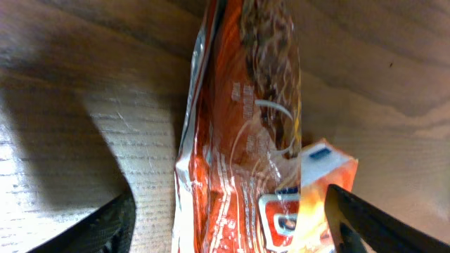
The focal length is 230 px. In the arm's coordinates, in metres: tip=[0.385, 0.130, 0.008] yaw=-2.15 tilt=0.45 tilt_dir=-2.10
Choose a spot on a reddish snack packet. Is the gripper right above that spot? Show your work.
Reddish snack packet: pixel (238, 164)
Where the gripper would land: (222, 209)
Offset right in the image ≈ 0.001 m
Offset up in the image ≈ 0.028 m
Image right, in the arm's axes = (cos(yaw), sin(yaw)) = (cos(-2.15), sin(-2.15)) = (-0.547, -0.837)
Image up, in the arm's axes = (-sin(yaw), cos(yaw)) = (0.837, -0.547)
Move = offset right * image right + offset up * image up = 0.001 * (-0.547, -0.837) + 0.028 * (0.837, -0.547) = (0.023, -0.016) m
New position = tip + move = (0.385, 0.130) + (0.023, -0.016) = (0.408, 0.114) m
Length of the move = sqrt(0.023^2 + (-0.016)^2) = 0.028 m
Lined up (within 0.02 m)? 0.028 >= 0.02, so no
